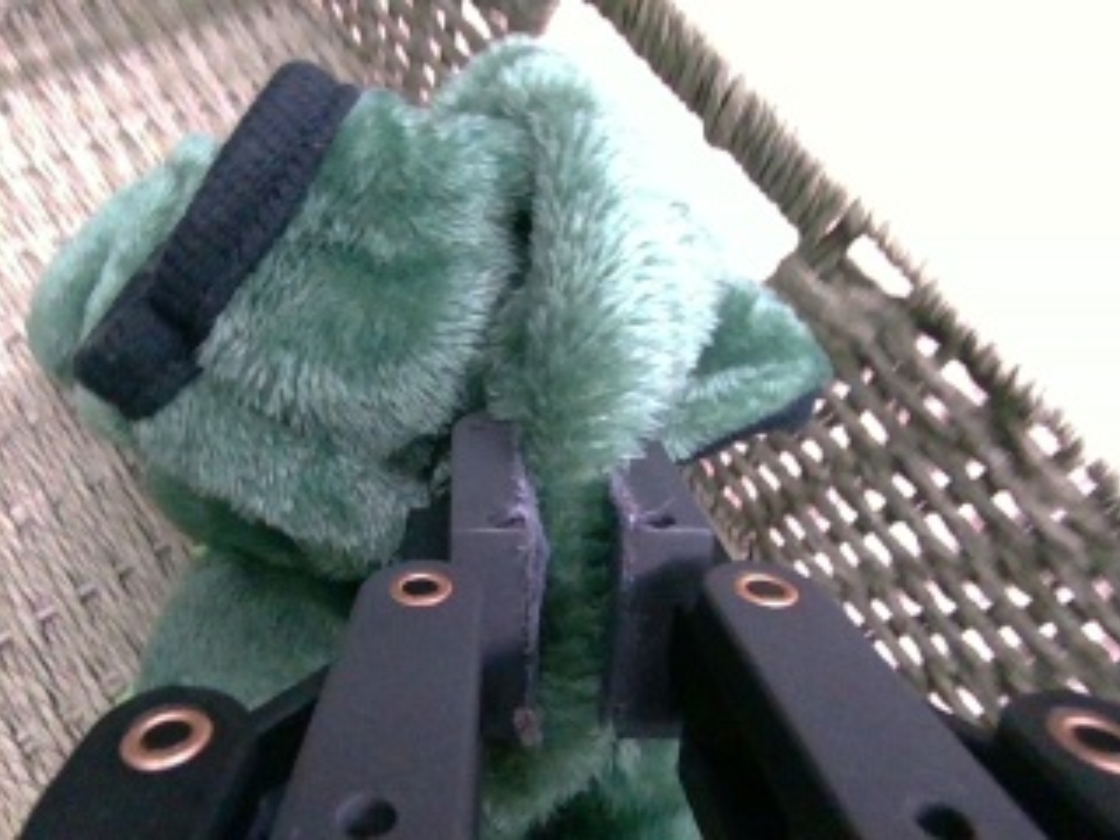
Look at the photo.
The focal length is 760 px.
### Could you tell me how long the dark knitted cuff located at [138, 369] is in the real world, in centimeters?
About 5.9 centimeters

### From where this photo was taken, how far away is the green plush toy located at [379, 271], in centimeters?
About 11.4 centimeters

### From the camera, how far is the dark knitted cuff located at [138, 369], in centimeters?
About 11.4 centimeters

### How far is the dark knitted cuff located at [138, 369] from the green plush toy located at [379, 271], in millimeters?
About 39 millimeters

